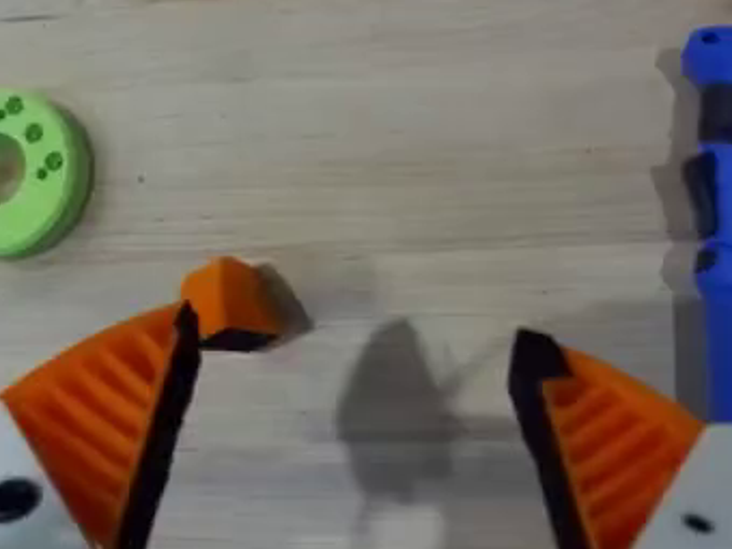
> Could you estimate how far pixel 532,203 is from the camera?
I'd say 14.5 inches.
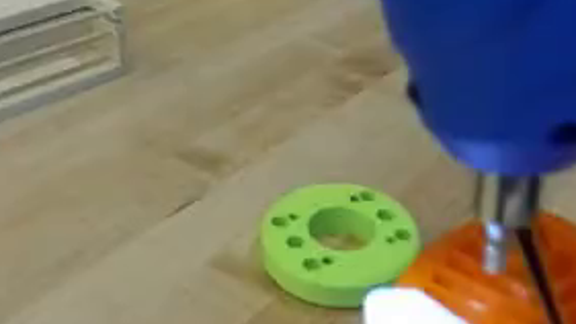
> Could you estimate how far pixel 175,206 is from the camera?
I'd say 17.8 inches.
